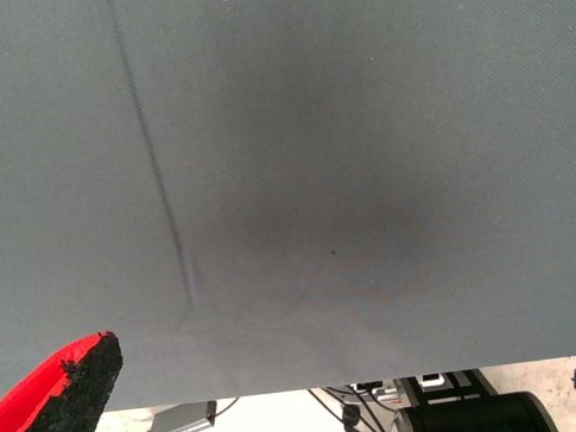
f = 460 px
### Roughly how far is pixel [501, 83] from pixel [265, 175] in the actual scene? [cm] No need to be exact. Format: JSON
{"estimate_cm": 10}

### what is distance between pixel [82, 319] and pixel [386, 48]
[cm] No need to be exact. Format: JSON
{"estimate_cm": 18}

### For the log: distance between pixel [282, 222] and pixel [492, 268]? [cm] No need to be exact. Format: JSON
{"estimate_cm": 11}

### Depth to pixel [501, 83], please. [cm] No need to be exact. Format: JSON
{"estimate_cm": 18}

